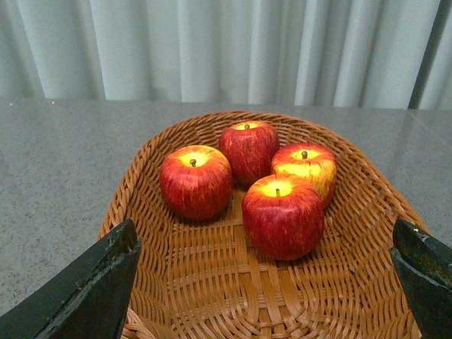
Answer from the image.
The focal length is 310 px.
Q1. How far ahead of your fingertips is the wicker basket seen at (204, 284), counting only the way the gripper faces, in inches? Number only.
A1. 3.4

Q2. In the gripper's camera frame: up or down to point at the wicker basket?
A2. down

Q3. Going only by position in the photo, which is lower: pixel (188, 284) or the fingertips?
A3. pixel (188, 284)

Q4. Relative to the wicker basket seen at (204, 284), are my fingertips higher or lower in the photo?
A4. higher

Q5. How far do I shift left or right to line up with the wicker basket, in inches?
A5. 1.2 to the left

